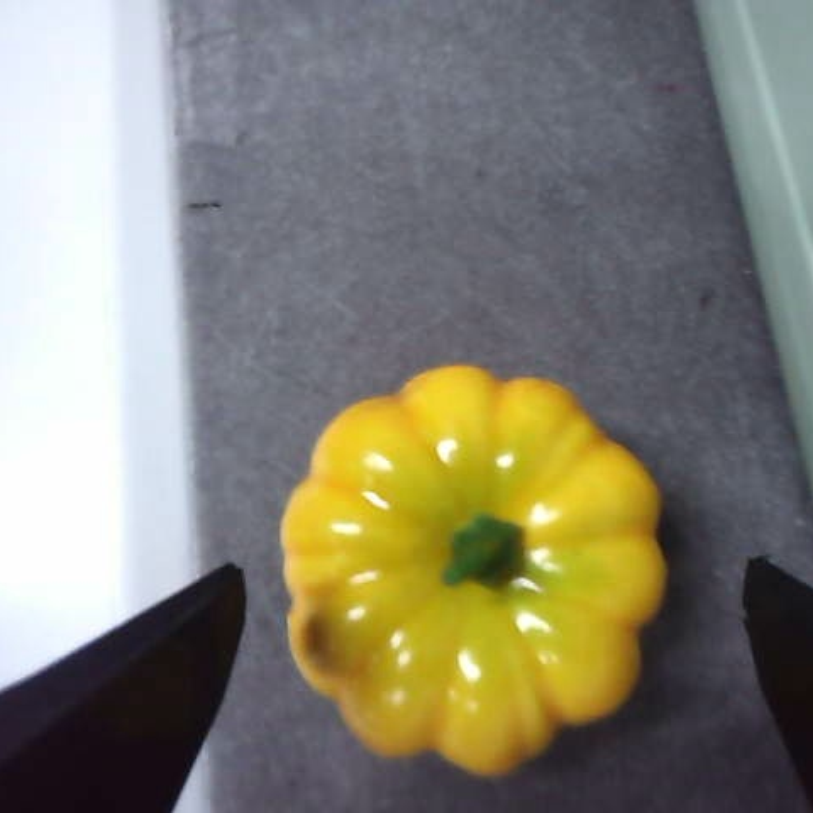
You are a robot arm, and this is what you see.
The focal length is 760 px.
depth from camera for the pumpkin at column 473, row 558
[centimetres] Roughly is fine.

13 centimetres

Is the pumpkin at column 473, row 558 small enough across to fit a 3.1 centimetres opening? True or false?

False

